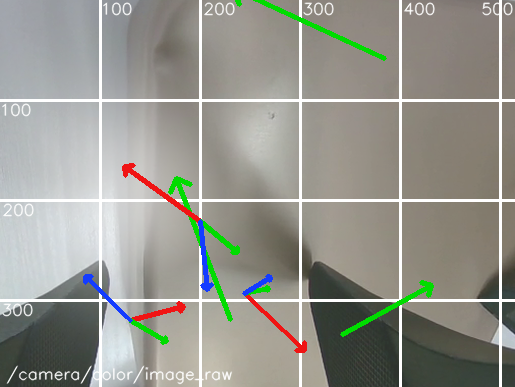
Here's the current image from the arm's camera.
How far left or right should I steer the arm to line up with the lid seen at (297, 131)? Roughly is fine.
right 28 millimetres
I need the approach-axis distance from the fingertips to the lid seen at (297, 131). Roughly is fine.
19 millimetres
